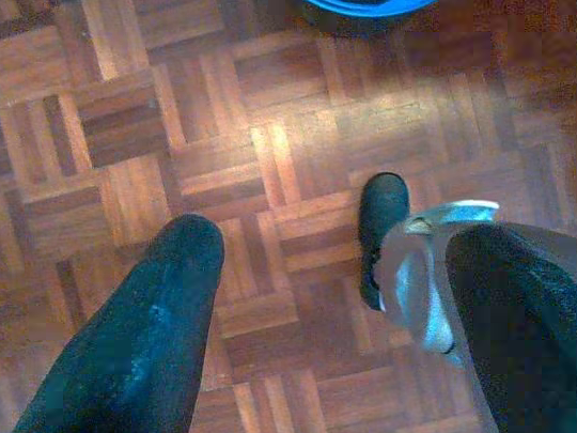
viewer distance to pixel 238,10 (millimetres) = 634
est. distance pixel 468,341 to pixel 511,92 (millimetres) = 624
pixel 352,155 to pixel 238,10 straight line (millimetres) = 271
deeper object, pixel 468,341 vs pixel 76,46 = pixel 76,46
